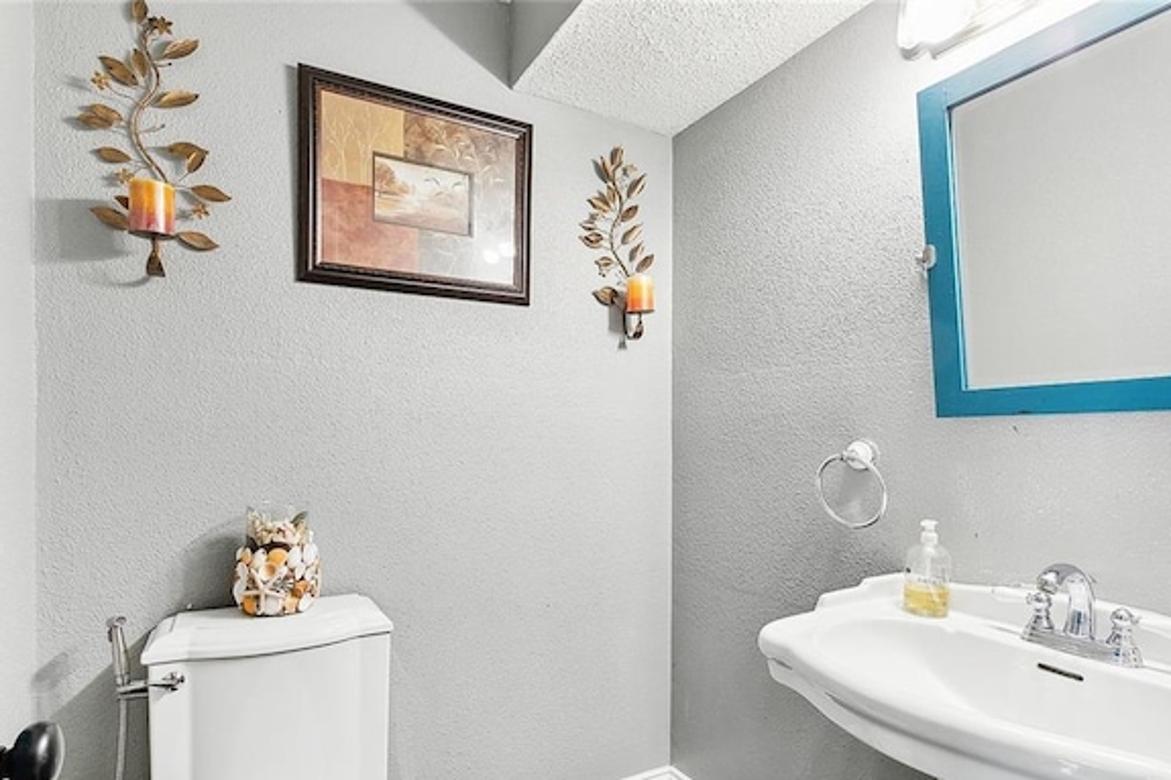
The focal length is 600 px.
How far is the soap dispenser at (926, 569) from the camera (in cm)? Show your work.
Opposite edges: (931, 519), (924, 617)
Physical size ~ 18.7 cm
Size in pixels = sqrt((931 - 924)**2 + (617 - 519)**2) = 98 px
Depth = focal length * physical size / size in pixels = 600 * 18.7 / 98 = 114.5 cm
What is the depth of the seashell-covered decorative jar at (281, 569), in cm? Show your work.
Opposite edges: (276, 509), (276, 616)
Physical size ~ 22.5 cm
Size in pixels = 616 - 509 = 107 px
Depth = focal length * physical size / size in pixels = 600 * 22.5 / 107 = 126.2 cm
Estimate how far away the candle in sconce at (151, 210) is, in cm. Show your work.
Opposite edges: (151, 178), (151, 236)
Physical size ~ 11.2 cm
Size in pixels = 236 - 178 = 58 px
Depth = focal length * physical size / size in pixels = 600 * 11.2 / 58 = 115.9 cm
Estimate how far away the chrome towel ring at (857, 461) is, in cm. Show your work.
Opposite edges: (854, 440), (854, 530)
Physical size ~ 19.7 cm
Size in pixels = 530 - 440 = 90 px
Depth = focal length * physical size / size in pixels = 600 * 19.7 / 90 = 131.3 cm
